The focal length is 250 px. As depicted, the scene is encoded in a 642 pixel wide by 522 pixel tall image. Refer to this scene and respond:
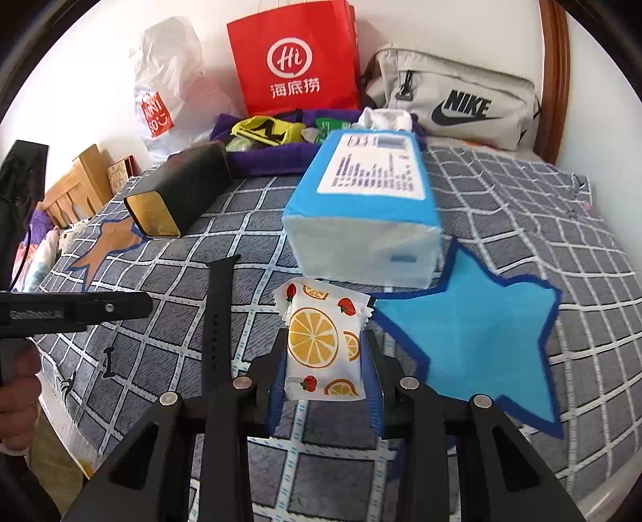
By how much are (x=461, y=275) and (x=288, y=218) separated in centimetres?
12.4

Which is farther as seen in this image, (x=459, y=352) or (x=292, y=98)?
(x=292, y=98)

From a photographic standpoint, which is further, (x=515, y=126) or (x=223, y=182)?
(x=515, y=126)

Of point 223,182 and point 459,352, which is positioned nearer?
point 459,352

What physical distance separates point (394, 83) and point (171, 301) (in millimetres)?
482

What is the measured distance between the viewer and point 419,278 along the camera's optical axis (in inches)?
5.90

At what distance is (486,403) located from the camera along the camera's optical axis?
0.061 meters

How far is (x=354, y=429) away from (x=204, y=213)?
0.856 feet

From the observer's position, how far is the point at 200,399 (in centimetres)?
7.0

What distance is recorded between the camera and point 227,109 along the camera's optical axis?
40.2 centimetres

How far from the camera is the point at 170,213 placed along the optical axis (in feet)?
0.670

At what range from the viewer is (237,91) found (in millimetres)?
413

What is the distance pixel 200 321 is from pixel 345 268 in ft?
0.352

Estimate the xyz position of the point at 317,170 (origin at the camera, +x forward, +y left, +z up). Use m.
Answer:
(0.162, 0.006, 0.072)

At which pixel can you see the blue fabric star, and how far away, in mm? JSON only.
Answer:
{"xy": [474, 345], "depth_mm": 122}

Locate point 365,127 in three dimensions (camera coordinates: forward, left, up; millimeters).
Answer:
(313, -57, 212)

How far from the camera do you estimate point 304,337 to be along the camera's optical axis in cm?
11.1

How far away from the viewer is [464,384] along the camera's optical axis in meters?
0.108

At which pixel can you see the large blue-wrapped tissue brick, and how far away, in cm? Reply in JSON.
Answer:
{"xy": [361, 209], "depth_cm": 12.8}
